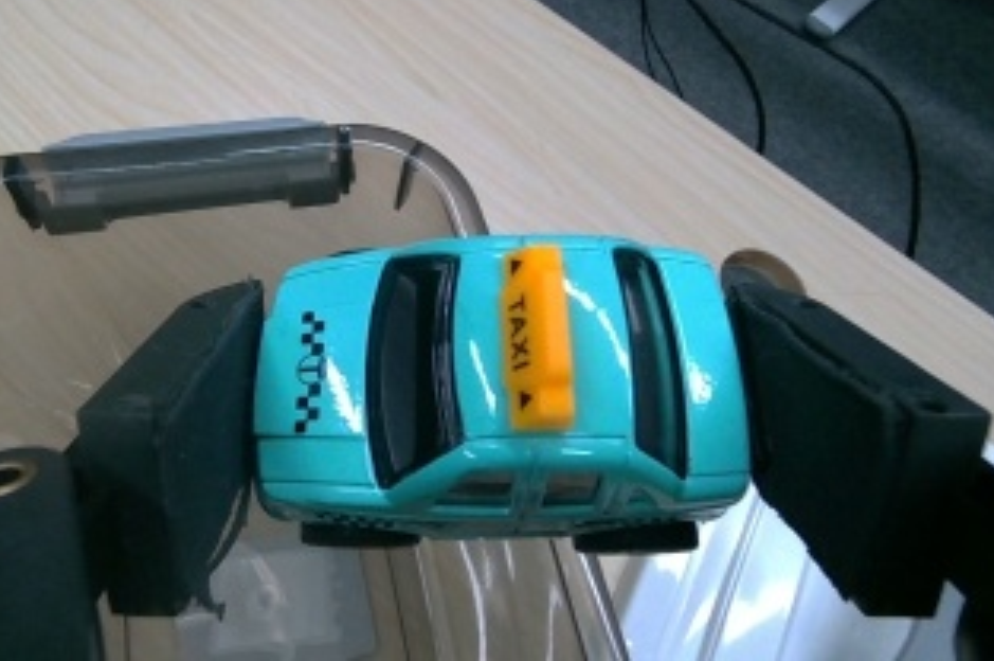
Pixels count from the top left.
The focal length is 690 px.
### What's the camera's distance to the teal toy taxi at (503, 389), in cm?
7.6 cm or so.

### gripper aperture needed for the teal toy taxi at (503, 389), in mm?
About 36 mm.

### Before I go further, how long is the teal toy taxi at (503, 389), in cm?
I'd put the teal toy taxi at (503, 389) at 5.8 cm.

